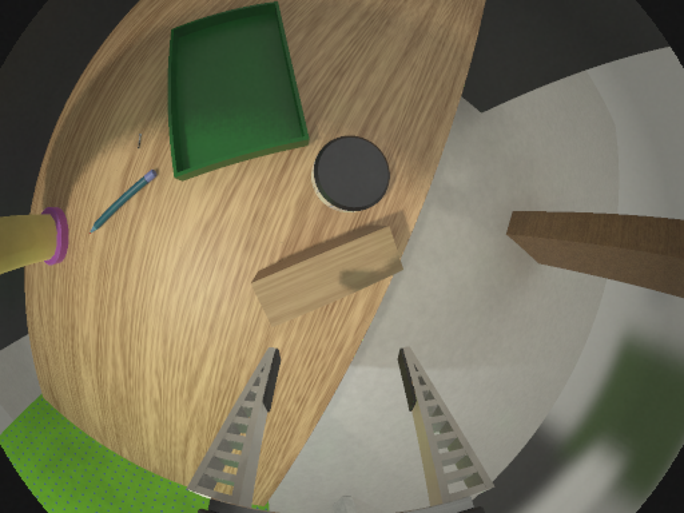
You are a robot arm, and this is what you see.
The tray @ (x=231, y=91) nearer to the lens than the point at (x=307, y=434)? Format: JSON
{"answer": true}
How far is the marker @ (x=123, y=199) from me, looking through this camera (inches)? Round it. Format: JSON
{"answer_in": 8}
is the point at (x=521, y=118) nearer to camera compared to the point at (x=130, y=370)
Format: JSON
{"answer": false}
